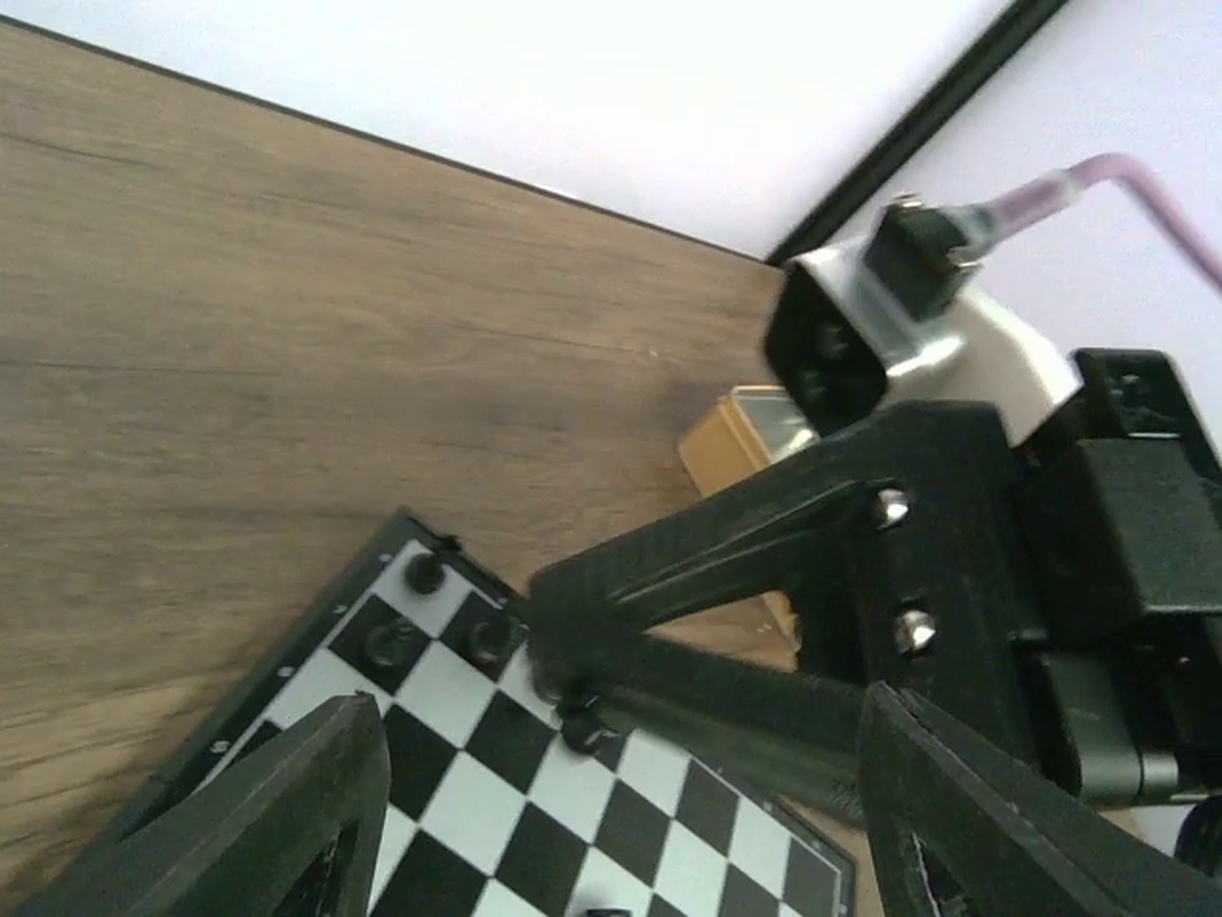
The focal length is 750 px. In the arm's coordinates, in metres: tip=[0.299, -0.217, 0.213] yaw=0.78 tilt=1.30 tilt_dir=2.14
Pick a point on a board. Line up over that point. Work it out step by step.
Board: pixel (506, 822)
Spot straight below the gripper: below the image
Offset right in the image ≈ 0.078 m
Offset up in the image ≈ 0.059 m
Image right, in the arm's axes = (cos(yaw), sin(yaw)) = (cos(0.78), sin(0.78)) = (0.711, 0.703)
Image up, in the arm's axes = (-sin(yaw), cos(yaw)) = (-0.703, 0.711)
Move = offset right * image right + offset up * image up = 0.078 * (0.711, 0.703) + 0.059 * (-0.703, 0.711) = (0.014, 0.097) m
New position = tip + move = (0.299, -0.217) + (0.014, 0.097) = (0.313, -0.120) m
Distance to move = sqrt(0.014^2 + 0.097^2) = 0.098 m
Already lined up (within 0.02 m)? 0.098 >= 0.02, so no
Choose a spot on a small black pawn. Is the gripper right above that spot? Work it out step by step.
Small black pawn: pixel (426, 572)
Spot straight below the gripper: below the image
Offset right in the image ≈ 0.025 m
Offset up in the image ≈ 0.145 m
Image right, in the arm's axes = (cos(yaw), sin(yaw)) = (cos(0.78), sin(0.78)) = (0.711, 0.703)
Image up, in the arm's axes = (-sin(yaw), cos(yaw)) = (-0.703, 0.711)
Move = offset right * image right + offset up * image up = 0.025 * (0.711, 0.703) + 0.145 * (-0.703, 0.711) = (-0.084, 0.121) m
New position = tip + move = (0.299, -0.217) + (-0.084, 0.121) = (0.215, -0.096) m
Distance to move = sqrt((-0.084)^2 + 0.121^2) = 0.147 m
Lined up (within 0.02 m)? 0.147 >= 0.02, so no
